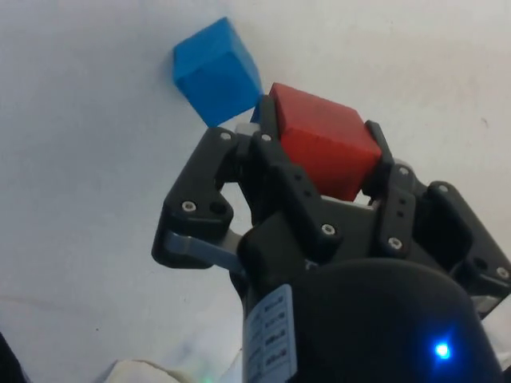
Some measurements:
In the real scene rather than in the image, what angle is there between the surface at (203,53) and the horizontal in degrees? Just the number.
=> 90
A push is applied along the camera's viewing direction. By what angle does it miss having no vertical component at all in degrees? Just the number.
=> 46
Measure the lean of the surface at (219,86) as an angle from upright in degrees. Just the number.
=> 90
